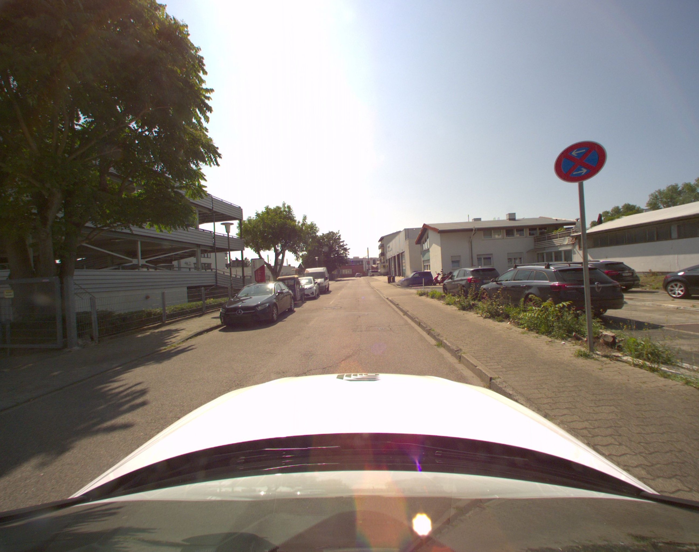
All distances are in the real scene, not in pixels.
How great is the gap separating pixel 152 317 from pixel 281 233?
20.2 metres

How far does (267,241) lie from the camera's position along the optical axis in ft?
91.2

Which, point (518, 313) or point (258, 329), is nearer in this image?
point (518, 313)

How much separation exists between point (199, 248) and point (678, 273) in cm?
2585

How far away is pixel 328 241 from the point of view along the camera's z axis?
66.9 meters

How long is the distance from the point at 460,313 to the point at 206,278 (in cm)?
1913

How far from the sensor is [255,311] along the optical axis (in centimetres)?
858

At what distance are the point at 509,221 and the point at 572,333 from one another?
93.4 feet

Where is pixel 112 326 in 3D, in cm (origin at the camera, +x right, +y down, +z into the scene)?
(-740, 157, 799)

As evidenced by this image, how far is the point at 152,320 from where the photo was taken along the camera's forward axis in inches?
372

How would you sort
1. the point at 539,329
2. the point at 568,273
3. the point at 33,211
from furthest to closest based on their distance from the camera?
the point at 33,211
the point at 568,273
the point at 539,329

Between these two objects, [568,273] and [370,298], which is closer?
[568,273]

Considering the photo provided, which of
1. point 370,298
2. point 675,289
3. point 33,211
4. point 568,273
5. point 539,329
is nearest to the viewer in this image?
point 539,329

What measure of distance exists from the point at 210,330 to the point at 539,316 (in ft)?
29.6

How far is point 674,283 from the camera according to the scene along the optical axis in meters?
9.56

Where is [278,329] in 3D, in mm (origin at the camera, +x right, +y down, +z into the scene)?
(-2224, 1598, 7710)

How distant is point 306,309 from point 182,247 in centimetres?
1520

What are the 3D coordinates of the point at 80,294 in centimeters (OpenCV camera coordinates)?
(-691, 50, 660)

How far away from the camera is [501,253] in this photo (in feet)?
88.5

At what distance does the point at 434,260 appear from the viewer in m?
29.6

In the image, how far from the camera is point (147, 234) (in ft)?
51.7

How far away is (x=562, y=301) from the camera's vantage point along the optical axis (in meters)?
5.30

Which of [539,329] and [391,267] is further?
[391,267]
